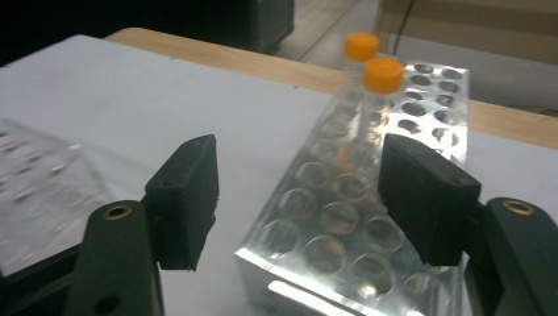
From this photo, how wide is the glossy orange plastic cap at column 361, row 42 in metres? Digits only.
0.019
